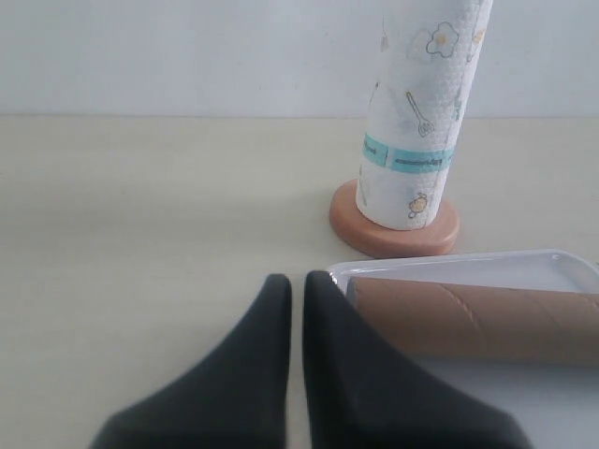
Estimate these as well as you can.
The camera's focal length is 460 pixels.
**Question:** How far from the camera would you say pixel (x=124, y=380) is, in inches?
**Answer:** Roughly 12.1 inches.

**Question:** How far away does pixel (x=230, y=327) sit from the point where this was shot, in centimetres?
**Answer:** Pixel (x=230, y=327) sits about 35.1 centimetres away.

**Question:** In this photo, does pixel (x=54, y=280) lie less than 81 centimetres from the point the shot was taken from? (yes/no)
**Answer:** Yes

